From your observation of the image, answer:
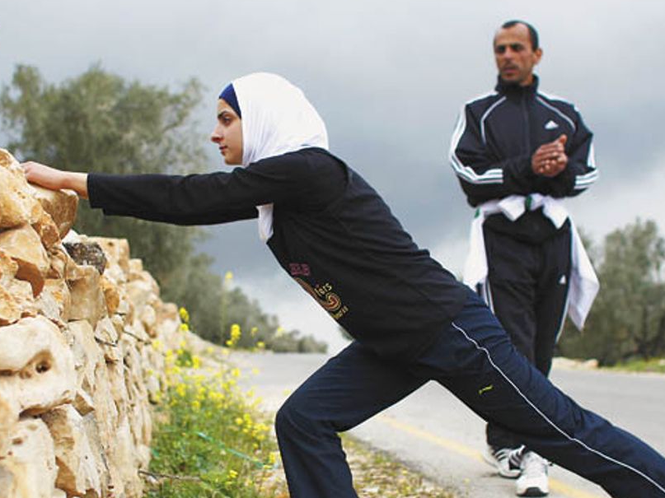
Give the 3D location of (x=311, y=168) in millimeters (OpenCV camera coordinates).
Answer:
(-72, -272, 3275)

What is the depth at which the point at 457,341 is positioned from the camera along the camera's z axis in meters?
3.37

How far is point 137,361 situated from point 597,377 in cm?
1173

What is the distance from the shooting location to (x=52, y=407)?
104 inches

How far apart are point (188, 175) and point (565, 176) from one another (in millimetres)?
2864

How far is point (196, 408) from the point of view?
6.29m

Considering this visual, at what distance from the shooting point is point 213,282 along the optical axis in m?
40.2

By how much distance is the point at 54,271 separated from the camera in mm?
3174

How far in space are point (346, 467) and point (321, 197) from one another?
97 centimetres

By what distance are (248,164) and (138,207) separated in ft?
1.36

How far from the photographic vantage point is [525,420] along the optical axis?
343cm

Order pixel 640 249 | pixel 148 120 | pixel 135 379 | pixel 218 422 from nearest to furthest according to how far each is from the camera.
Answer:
1. pixel 135 379
2. pixel 218 422
3. pixel 148 120
4. pixel 640 249

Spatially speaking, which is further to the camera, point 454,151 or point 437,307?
point 454,151

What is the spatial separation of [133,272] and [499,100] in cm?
312

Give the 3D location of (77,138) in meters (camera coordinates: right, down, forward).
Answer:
(-7.65, -3.31, 28.97)

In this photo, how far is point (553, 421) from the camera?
342 centimetres

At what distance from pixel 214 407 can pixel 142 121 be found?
24040 mm

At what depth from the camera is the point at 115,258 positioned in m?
6.24

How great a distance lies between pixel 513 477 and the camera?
226 inches

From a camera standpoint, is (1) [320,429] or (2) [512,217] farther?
(2) [512,217]

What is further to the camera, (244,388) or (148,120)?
(148,120)

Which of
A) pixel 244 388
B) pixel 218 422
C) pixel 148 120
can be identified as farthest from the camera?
pixel 148 120

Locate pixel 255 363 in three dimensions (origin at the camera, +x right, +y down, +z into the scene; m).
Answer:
(-1.48, 2.20, 18.73)
